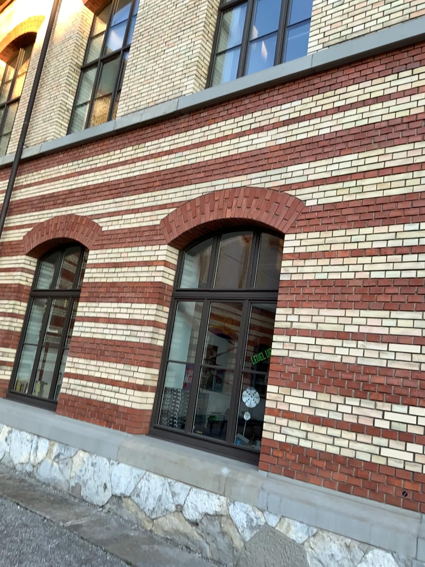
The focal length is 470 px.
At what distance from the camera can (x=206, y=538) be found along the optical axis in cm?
442

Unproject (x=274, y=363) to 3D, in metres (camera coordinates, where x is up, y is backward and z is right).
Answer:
(-0.84, -4.60, 0.61)

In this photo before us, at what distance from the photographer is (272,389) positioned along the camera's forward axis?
4.52 metres

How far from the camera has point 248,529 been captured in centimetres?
420

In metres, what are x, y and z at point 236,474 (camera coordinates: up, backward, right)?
(-1.86, -4.45, 0.24)

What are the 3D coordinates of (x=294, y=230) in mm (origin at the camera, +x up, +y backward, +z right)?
(484, -4836, 849)

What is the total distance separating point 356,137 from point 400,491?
3.23 metres

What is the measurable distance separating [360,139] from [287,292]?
1.67 m

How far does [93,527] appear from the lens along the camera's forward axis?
459 cm

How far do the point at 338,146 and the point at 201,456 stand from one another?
11.3 feet

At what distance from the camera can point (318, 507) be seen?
12.8ft

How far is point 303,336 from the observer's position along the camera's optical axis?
14.7 ft

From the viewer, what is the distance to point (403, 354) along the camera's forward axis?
387 centimetres

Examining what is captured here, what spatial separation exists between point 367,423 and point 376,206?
6.33ft

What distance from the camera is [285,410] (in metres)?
4.41

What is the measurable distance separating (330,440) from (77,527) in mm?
2579

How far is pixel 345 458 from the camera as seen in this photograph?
3951 mm
